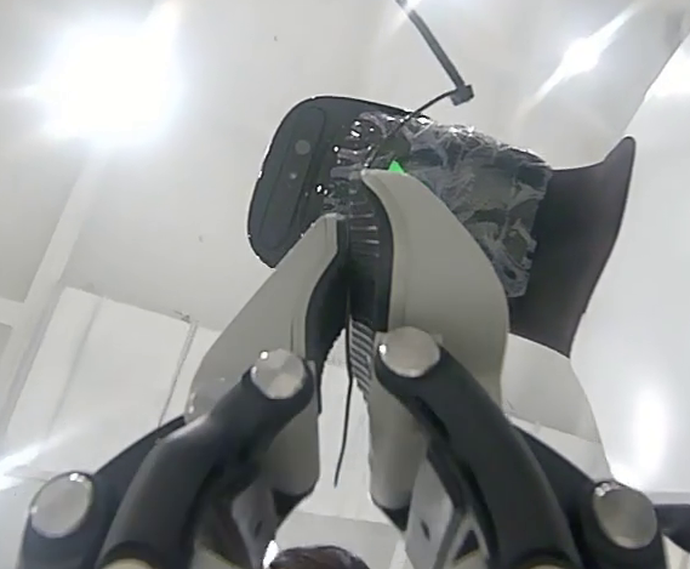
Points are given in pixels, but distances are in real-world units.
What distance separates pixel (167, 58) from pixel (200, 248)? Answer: About 1.34 m.
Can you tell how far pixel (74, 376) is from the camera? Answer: It's 3.95 m away.
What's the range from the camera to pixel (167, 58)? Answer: The camera is 3.85 m from pixel (167, 58).
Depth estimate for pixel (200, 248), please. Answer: Close to 4.07 m.
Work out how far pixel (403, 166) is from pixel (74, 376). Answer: approx 4.05 m
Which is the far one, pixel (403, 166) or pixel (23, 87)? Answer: My answer is pixel (23, 87).
